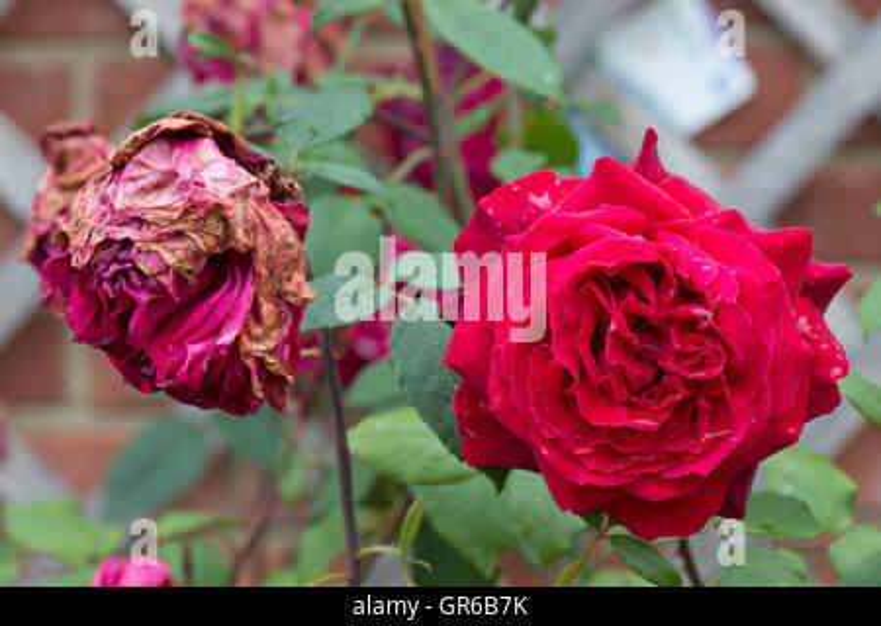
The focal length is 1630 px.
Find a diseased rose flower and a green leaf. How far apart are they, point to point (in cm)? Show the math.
Diseased rose flower: pixel (645, 347), depth ≈ 39.6 cm
Green leaf: pixel (427, 374), depth ≈ 42.7 cm
Offset in the image plane ≈ 5.4 cm
Depth offset = 42.7 - 39.6 = 3.1 cm
Straight-line distance = sqrt(offset in the image plane^2 + depth offset^2) = sqrt(5.4^2 + 3.1^2) = 6.2 cm
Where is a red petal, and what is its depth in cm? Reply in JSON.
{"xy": [668, 513], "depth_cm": 39.3}
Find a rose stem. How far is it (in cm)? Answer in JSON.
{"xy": [341, 458], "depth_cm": 46.9}
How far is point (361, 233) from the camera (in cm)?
54.5
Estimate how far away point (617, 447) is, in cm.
38.8
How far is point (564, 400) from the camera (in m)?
0.390
